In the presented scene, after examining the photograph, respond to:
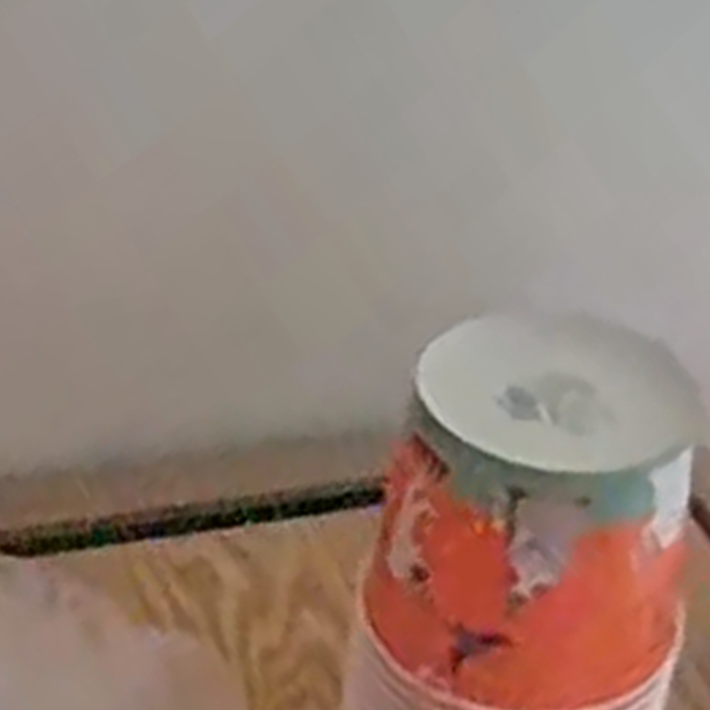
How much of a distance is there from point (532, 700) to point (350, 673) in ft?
0.538

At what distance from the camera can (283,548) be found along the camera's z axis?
99.6cm

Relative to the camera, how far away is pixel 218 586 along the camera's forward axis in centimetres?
95.2

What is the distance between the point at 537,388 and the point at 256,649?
0.875ft

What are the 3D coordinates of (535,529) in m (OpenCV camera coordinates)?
(0.077, 0.075, 0.701)

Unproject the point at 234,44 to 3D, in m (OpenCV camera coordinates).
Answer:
(-0.109, -0.278, 1.509)

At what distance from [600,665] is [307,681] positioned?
20.7 centimetres

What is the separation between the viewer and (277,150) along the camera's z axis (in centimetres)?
154.1

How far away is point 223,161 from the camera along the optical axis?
1552 mm

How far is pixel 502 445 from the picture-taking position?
693 millimetres

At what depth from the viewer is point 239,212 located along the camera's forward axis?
1584mm

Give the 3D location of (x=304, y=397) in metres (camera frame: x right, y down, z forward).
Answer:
(-0.051, 0.044, 1.683)

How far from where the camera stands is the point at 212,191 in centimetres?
157.0

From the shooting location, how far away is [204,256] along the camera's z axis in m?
1.608

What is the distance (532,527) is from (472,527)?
0.028 metres

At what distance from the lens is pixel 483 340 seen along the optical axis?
75.4 centimetres

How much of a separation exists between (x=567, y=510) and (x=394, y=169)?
0.869 m
